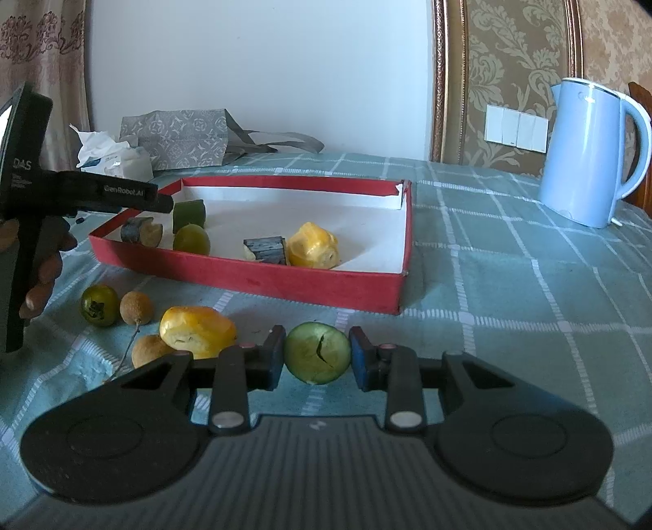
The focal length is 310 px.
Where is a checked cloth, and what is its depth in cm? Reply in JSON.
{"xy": [509, 294], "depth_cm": 21.9}
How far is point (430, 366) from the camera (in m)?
0.085
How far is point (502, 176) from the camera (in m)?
0.511
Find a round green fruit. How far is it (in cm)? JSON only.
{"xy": [317, 358], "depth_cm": 12.3}
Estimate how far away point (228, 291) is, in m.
0.234
